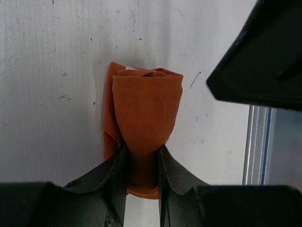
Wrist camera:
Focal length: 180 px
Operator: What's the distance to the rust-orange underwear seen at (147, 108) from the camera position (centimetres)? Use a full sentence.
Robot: The range from the camera to the rust-orange underwear seen at (147, 108) is 12 centimetres.
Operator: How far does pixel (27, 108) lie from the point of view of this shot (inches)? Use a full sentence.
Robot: Seen from the camera, pixel (27, 108) lies at a depth of 4 inches.
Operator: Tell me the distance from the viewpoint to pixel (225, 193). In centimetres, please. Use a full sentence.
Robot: From the lens, pixel (225, 193) is about 3 centimetres away.
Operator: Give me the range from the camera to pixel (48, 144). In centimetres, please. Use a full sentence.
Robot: Pixel (48, 144) has a depth from the camera of 12 centimetres.
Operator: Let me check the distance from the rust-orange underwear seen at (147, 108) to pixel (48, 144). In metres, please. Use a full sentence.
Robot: From the rust-orange underwear seen at (147, 108) to pixel (48, 144) it is 0.07 metres.
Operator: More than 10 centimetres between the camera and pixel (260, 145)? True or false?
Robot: true
